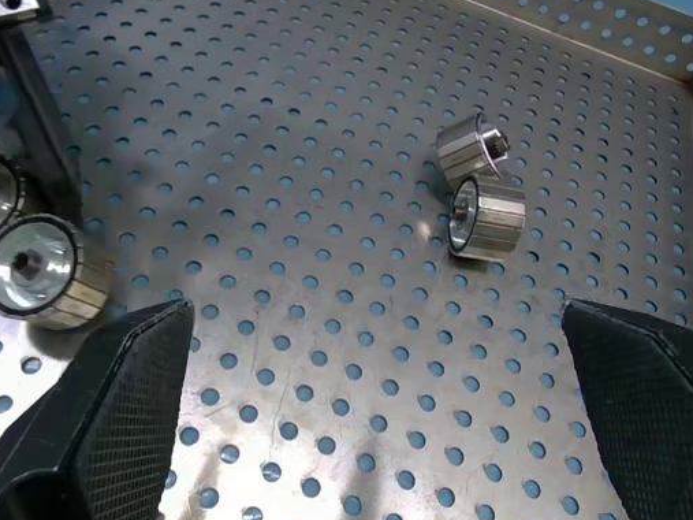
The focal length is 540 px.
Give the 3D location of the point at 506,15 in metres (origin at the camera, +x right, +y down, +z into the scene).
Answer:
(0.108, -0.165, 0.373)

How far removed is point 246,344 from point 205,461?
0.148ft

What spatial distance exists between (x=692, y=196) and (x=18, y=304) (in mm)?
337

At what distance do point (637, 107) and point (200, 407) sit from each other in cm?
32.1

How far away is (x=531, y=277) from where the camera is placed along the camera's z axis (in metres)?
0.26

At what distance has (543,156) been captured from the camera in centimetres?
30.3

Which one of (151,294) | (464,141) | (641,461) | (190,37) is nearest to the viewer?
(641,461)

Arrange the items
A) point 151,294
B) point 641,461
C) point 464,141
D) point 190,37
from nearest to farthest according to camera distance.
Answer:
point 641,461, point 151,294, point 464,141, point 190,37

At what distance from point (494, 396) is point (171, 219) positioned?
150mm

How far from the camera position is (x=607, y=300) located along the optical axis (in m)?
0.26

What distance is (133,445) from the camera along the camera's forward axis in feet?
0.23

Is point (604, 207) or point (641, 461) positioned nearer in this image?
point (641, 461)

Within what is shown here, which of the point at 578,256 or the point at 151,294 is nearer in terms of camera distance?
the point at 151,294

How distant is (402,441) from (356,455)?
0.02 m

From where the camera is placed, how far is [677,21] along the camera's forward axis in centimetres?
34.3

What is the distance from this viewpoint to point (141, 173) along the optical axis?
23.4 centimetres

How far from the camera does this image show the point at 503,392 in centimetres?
21.9

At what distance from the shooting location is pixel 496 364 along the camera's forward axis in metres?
0.22

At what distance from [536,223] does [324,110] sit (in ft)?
0.40

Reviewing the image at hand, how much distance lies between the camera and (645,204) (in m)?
0.30

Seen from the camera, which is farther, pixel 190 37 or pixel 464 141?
pixel 190 37

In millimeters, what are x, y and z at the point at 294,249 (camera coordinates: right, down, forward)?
(-22, -4, 231)

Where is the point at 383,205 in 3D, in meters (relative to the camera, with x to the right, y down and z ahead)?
(0.017, -0.025, 0.256)
